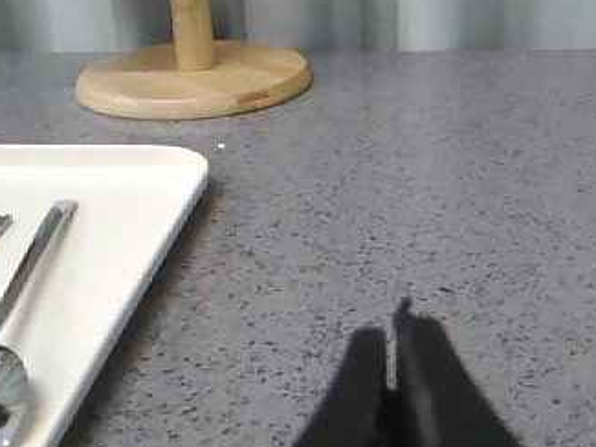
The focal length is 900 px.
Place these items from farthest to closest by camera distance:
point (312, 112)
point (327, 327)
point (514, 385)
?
point (312, 112) > point (327, 327) > point (514, 385)

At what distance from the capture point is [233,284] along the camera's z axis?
355mm

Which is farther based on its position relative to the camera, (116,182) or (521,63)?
(521,63)

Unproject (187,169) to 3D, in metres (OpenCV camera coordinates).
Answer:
(-0.053, -0.026, 0.443)

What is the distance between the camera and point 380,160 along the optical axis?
463 millimetres

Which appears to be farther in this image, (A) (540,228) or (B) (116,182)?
(B) (116,182)

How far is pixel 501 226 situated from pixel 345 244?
0.069 metres

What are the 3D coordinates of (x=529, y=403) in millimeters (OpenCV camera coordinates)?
(71, 55, 278)

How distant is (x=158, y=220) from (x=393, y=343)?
0.525 feet

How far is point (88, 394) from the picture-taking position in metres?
0.298

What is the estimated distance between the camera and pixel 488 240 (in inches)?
14.77

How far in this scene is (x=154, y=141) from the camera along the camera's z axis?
1.644ft

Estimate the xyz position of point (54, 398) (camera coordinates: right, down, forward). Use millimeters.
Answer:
(-75, 54, 296)

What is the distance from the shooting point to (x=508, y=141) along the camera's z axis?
0.475 metres

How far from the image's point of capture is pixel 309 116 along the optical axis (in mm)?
529

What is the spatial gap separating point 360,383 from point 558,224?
1.010 feet

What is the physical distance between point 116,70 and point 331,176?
210mm

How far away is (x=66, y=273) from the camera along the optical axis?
0.369 meters

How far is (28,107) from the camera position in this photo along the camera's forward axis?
0.566 m

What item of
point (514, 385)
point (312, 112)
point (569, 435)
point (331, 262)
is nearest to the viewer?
point (569, 435)

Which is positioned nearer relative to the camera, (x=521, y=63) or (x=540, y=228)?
(x=540, y=228)

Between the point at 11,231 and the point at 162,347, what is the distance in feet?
0.402

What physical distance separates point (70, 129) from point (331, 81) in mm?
166
